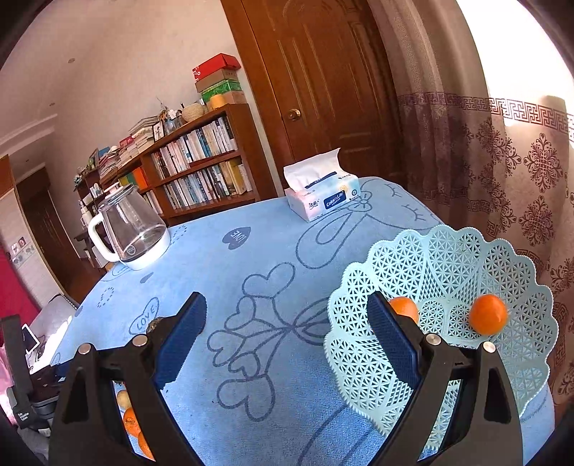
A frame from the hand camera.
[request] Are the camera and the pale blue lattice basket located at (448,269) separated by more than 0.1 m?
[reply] Yes
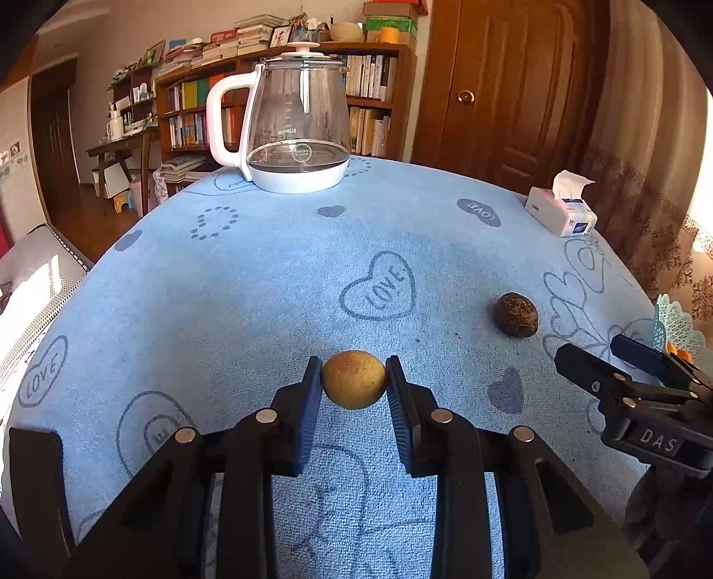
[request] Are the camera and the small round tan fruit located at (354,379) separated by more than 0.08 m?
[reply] Yes
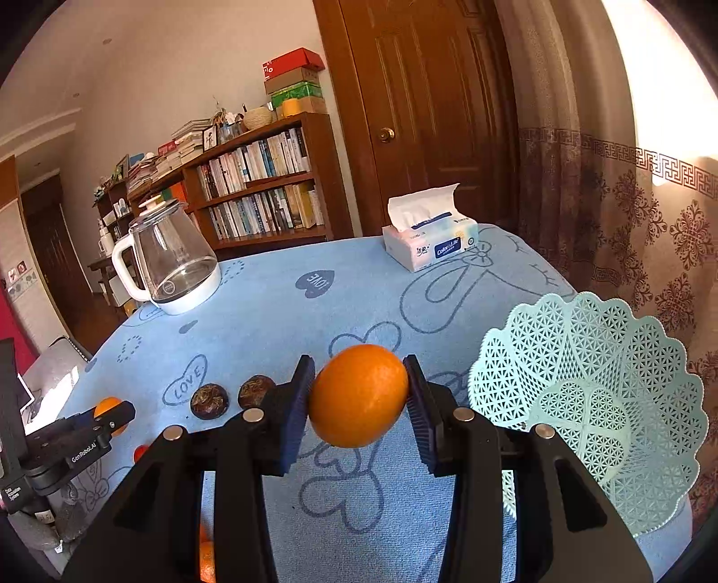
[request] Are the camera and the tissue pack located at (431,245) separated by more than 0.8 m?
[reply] No
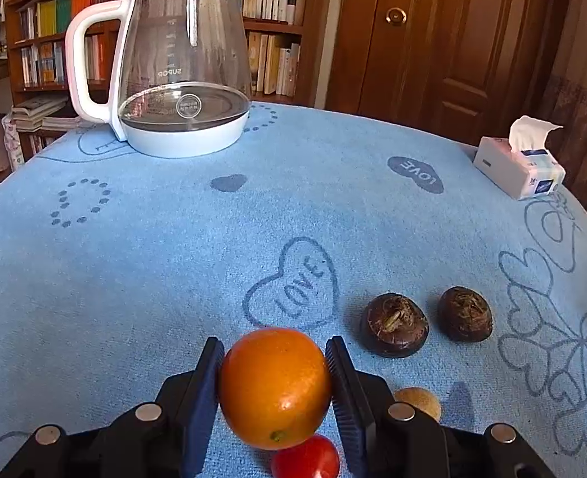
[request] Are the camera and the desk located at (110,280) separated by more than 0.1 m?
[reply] Yes
